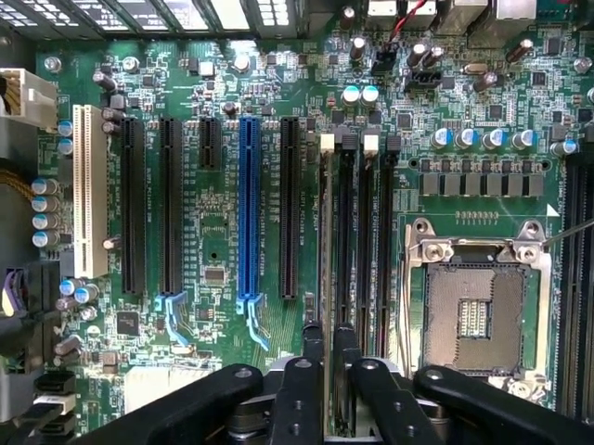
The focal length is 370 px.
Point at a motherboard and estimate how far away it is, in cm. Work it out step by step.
Position in the image: (330, 181)
Edge pixels: (59, 234), (562, 209)
Span in the image = √((562 − 59)² + (234 − 209)²) = 504 px
True span ≈ 26.3 cm
Distance = focal length × true span / span in the image = 370 × 26.3 / 504 = 19.3 cm
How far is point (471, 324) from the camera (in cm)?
18.7
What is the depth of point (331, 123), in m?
0.186
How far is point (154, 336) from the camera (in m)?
0.195
